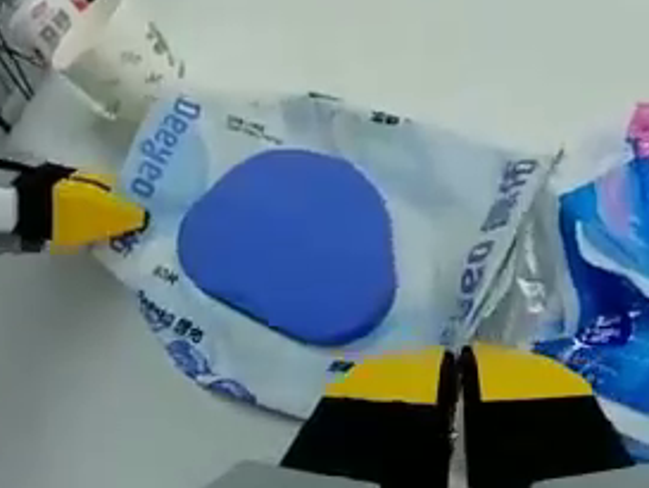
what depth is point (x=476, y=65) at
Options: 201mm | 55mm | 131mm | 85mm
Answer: 201mm
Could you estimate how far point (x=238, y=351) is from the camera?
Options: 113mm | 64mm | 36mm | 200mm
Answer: 200mm
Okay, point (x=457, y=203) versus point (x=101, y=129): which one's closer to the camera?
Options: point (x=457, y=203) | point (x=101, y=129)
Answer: point (x=457, y=203)
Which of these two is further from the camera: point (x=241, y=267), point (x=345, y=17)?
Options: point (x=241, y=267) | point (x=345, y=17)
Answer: point (x=345, y=17)
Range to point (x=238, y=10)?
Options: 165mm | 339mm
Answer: 339mm
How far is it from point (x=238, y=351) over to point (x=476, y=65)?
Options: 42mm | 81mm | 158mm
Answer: 158mm
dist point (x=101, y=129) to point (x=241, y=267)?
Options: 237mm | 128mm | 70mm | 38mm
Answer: 237mm
